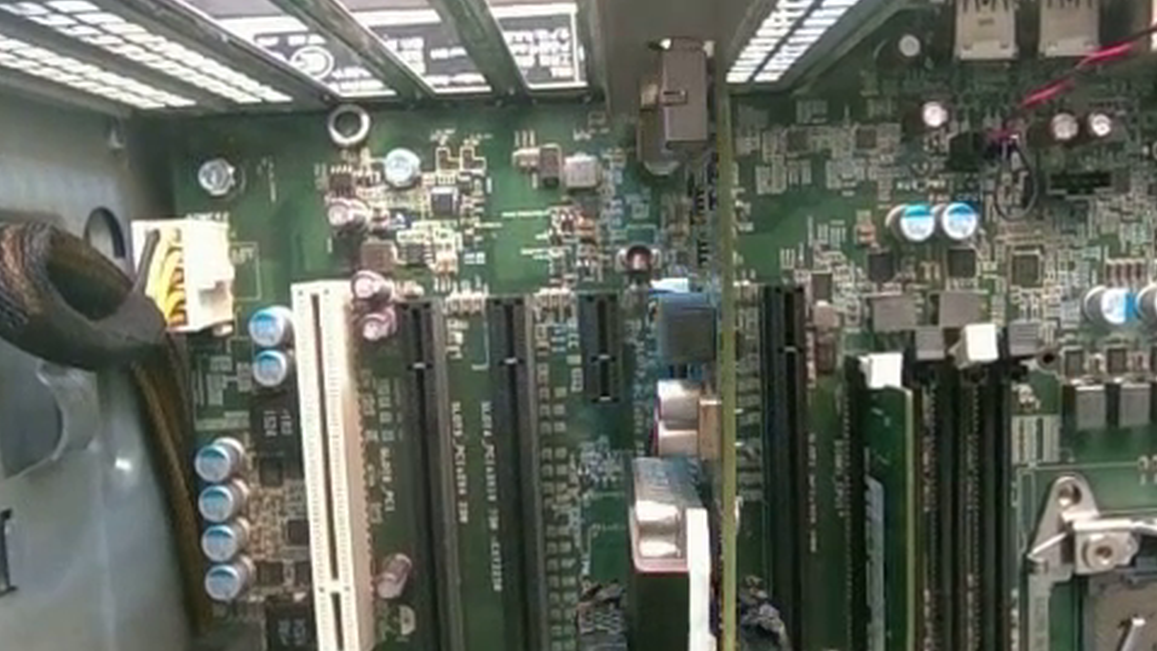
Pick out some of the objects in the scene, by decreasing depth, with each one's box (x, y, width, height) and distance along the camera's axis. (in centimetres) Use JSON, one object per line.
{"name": "blue and silver capacitor", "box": [201, 518, 48, 46], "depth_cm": 21.4}
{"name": "blue and silver capacitor", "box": [203, 557, 51, 46], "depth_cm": 21.4}
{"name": "blue and silver capacitor", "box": [194, 436, 53, 48], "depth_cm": 21.4}
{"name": "blue and silver capacitor", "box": [196, 479, 53, 46], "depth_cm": 21.3}
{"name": "blue and silver capacitor", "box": [252, 348, 41, 42], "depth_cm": 21.1}
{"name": "blue and silver capacitor", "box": [247, 305, 46, 43], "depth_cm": 21.1}
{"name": "blue and silver capacitor", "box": [934, 201, 46, 43], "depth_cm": 21.0}

